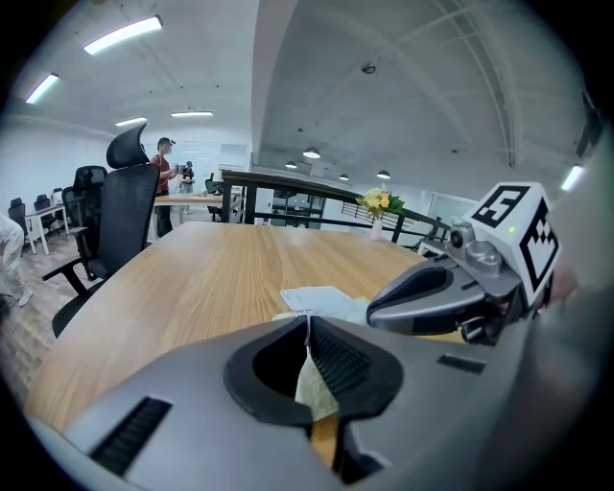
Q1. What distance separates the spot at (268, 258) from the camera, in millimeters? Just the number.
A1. 394

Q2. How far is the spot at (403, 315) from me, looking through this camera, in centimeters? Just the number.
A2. 10.2

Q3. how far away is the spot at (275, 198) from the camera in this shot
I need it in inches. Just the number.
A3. 267.9

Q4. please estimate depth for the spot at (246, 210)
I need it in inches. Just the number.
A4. 33.3

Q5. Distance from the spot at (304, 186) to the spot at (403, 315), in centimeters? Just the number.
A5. 89.5

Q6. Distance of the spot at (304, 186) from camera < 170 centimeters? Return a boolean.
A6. true

